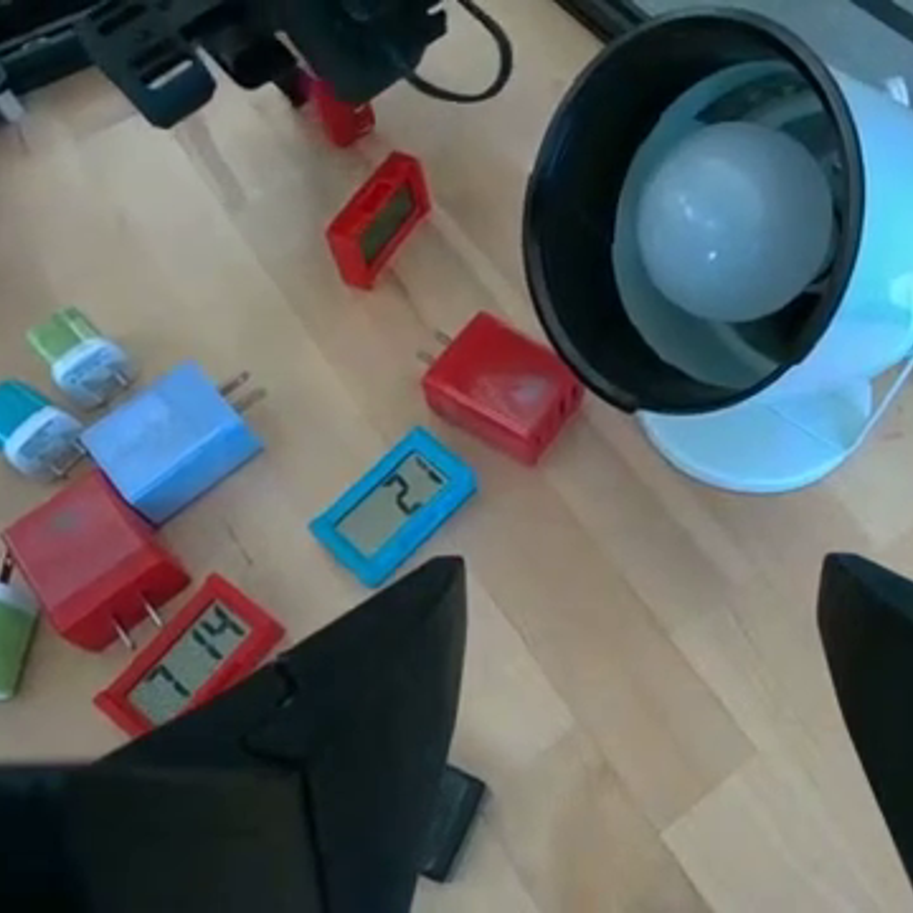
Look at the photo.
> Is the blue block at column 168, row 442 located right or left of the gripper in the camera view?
left
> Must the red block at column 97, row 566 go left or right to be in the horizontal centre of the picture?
right
